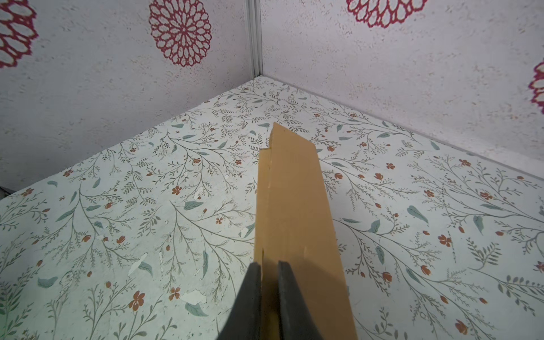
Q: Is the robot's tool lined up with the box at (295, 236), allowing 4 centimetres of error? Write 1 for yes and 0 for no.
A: 1
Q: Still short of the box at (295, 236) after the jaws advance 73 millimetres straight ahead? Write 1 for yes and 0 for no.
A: 0
